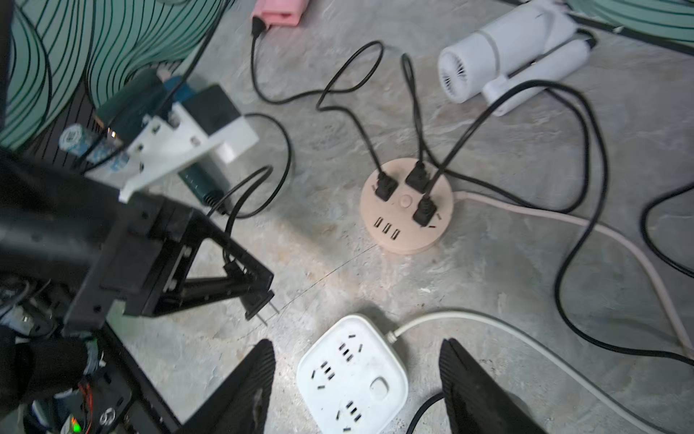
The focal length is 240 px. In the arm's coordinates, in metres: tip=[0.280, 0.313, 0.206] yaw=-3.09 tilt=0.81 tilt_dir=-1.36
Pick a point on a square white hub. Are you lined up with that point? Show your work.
Square white hub: at (350, 371)
Spot straight below the gripper: (382, 322)
Offset right in the image ~ -0.033 m
Offset up in the image ~ -0.042 m
Image right, in the arm's axes = (cos(yaw), sin(yaw)) = (cos(-3.09), sin(-3.09)) = (-0.999, -0.052)
Image up, in the arm's axes = (-sin(yaw), cos(yaw)) = (0.052, -0.999)
Move = offset right * image right + offset up * image up = -0.033 * (-0.999, -0.052) + (-0.042) * (0.052, -0.999) = (0.031, 0.044) m
Goal = tip + move = (0.280, 0.313) + (0.031, 0.044) = (0.311, 0.357) m
Distance to move = sqrt(0.031**2 + 0.044**2) = 0.054 m
Lined up (within 0.02 m)? 0.054 >= 0.02, so no
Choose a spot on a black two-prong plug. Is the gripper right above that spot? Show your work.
Black two-prong plug: at (386, 186)
Spot straight below the gripper: (382, 322)
Offset right in the image ~ 0.012 m
Offset up in the image ~ 0.136 m
Image right, in the arm's axes = (cos(yaw), sin(yaw)) = (cos(-3.09), sin(-3.09)) = (-0.999, -0.052)
Image up, in the arm's axes = (-sin(yaw), cos(yaw)) = (0.052, -0.999)
Move = offset right * image right + offset up * image up = 0.012 * (-0.999, -0.052) + 0.136 * (0.052, -0.999) = (-0.005, -0.136) m
Goal = tip + move = (0.280, 0.313) + (-0.005, -0.136) = (0.275, 0.177) m
Distance to move = sqrt((-0.005)**2 + (-0.136)**2) = 0.136 m
Lined up (within 0.02 m)? 0.136 >= 0.02, so no
